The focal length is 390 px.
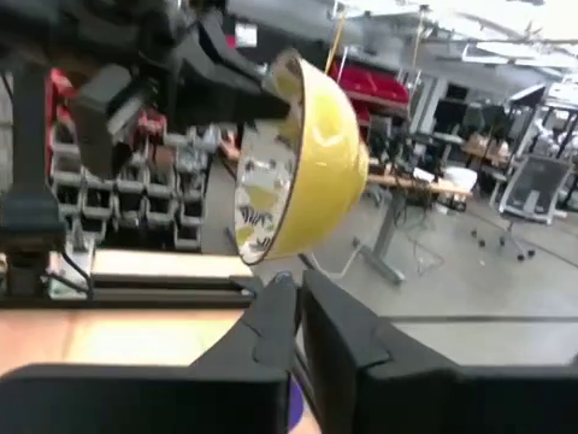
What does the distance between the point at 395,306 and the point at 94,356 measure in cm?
238.8

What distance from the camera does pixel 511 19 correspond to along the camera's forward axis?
4727mm

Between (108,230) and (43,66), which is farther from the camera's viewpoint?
(108,230)

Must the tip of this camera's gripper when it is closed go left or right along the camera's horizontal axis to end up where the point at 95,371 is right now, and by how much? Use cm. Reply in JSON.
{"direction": "left", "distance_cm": 1.8}

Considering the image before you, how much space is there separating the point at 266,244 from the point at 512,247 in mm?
4753

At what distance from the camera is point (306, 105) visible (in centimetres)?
20.1

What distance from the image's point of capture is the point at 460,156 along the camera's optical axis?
557.5 cm

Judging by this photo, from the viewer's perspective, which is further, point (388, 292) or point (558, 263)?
point (558, 263)

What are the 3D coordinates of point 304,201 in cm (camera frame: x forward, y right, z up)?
(20.7, 0.7, 0.8)

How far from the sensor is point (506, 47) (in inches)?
198.01

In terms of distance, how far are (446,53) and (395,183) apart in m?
3.402

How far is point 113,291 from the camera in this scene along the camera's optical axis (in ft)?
1.918

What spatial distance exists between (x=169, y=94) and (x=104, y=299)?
43.2cm

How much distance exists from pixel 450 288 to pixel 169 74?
3.221 meters

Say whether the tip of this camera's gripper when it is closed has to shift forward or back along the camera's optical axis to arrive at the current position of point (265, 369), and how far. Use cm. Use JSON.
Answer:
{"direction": "back", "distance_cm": 5.3}

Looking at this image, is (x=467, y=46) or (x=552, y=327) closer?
(x=552, y=327)

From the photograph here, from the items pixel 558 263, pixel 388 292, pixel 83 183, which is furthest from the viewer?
pixel 558 263

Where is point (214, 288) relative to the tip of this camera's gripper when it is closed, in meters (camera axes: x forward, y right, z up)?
(0.563, -0.131, -0.105)

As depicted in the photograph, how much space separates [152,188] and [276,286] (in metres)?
2.147

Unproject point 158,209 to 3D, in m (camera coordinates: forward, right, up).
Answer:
(2.216, -0.764, 0.045)

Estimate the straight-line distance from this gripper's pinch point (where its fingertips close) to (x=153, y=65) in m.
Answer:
0.177

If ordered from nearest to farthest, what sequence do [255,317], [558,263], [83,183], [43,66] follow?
[255,317] → [43,66] → [83,183] → [558,263]

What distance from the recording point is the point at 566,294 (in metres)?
3.531

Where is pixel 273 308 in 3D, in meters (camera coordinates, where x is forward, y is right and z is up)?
(0.080, -0.003, -0.019)

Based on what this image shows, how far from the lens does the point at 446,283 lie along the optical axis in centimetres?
315.4

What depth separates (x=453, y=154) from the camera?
18.278ft

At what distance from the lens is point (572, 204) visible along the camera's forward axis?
17.746 feet
